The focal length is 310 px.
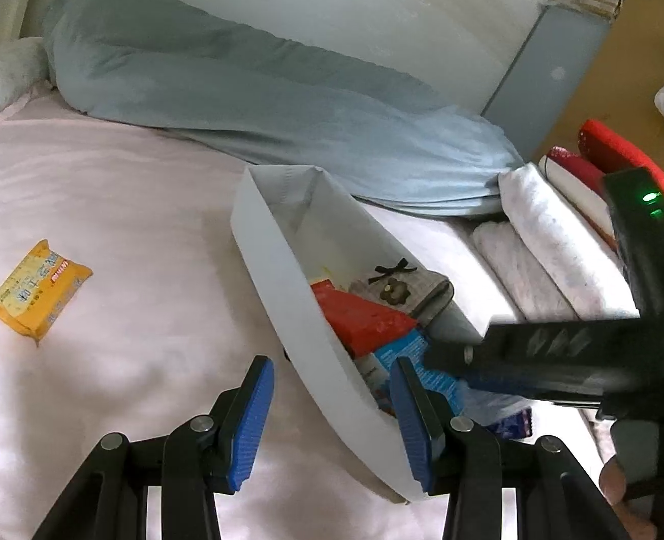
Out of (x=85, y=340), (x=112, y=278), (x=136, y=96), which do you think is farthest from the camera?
(x=136, y=96)

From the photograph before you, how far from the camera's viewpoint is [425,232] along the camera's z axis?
0.637 metres

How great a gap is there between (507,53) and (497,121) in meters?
0.378

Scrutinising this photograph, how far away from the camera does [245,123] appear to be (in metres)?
0.480

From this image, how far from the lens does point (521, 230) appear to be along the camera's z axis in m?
0.576

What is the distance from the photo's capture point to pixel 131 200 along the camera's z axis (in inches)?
13.22

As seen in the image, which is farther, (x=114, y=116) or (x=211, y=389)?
(x=114, y=116)

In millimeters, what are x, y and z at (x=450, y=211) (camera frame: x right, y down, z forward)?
(261, -130, 652)

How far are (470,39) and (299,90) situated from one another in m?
1.112

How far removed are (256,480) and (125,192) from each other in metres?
0.367

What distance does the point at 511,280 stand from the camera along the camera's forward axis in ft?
1.967

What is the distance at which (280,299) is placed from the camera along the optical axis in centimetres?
24.5

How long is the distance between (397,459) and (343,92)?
1.791 ft

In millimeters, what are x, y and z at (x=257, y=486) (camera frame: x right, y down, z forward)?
(-54, 157, 186)

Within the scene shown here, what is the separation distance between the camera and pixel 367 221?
32.4 centimetres

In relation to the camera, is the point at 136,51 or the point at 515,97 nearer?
the point at 136,51

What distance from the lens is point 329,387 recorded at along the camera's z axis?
202 millimetres

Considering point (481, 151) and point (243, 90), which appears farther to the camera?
point (481, 151)

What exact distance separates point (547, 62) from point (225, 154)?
1.423 m

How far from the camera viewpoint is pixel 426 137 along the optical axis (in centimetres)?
55.2

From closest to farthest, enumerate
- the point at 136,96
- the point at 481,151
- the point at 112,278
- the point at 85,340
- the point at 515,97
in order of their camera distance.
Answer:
the point at 85,340 < the point at 112,278 < the point at 136,96 < the point at 481,151 < the point at 515,97

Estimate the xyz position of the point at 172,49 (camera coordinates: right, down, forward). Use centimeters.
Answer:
(-34.1, -48.3, 49.3)

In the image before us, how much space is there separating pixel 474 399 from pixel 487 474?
0.185m
